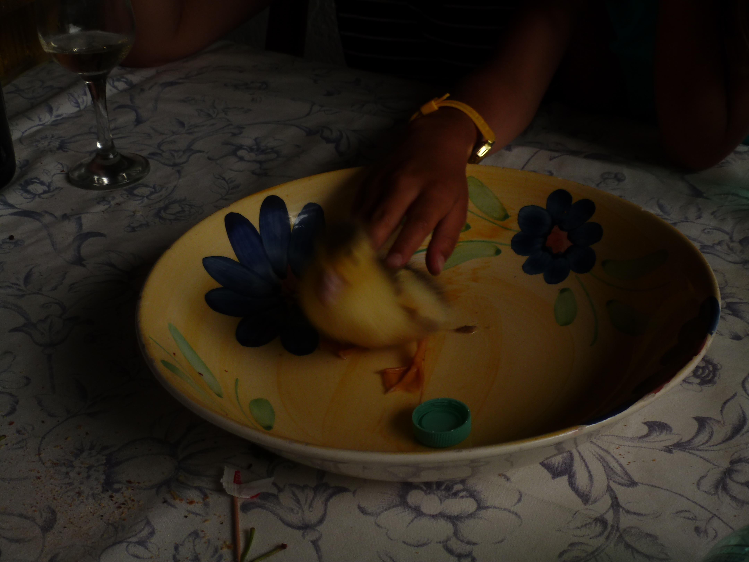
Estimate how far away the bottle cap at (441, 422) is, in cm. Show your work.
Edges: (412, 422), (471, 422)
True span ~ 3.1 cm
Span in pixels = 471 - 412 = 59 px
Focal length ~ 1120 px
Depth = focal length * true span / span in pixels = 1120 * 3.1 / 59 = 58.8 cm
